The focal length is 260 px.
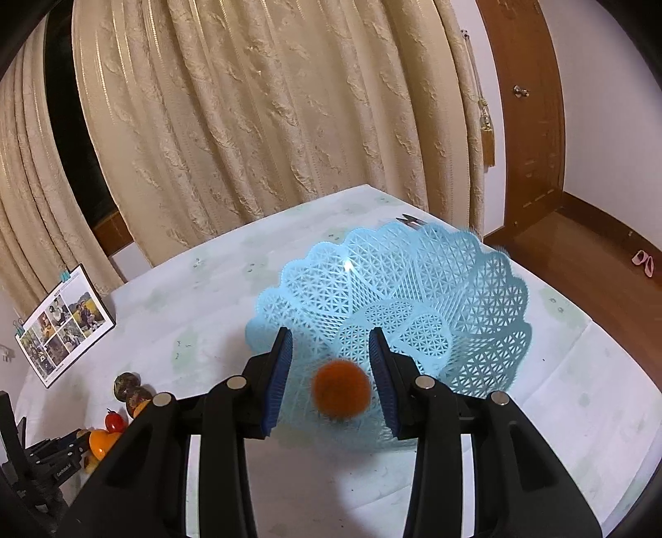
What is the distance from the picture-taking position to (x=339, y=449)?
14.7 centimetres

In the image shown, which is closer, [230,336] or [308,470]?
[308,470]

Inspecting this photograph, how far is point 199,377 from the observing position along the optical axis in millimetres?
229

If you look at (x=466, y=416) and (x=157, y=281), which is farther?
(x=157, y=281)

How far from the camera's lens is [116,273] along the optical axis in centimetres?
62.1

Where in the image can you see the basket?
[476, 299]

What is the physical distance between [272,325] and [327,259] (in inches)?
3.64

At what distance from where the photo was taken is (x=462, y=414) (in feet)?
0.208

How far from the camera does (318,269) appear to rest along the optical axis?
259mm

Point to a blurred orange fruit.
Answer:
(341, 388)

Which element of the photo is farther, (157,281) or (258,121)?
(258,121)

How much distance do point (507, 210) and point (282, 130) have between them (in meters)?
1.358

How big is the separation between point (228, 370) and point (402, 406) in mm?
211

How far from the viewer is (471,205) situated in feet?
2.799

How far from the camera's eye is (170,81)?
1.454 ft

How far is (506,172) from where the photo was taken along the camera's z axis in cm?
106.7

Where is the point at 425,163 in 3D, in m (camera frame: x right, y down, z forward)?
(0.340, -0.375, 0.784)

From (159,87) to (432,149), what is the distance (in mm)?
833

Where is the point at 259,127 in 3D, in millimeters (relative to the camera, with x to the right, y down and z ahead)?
(-191, -400, 610)
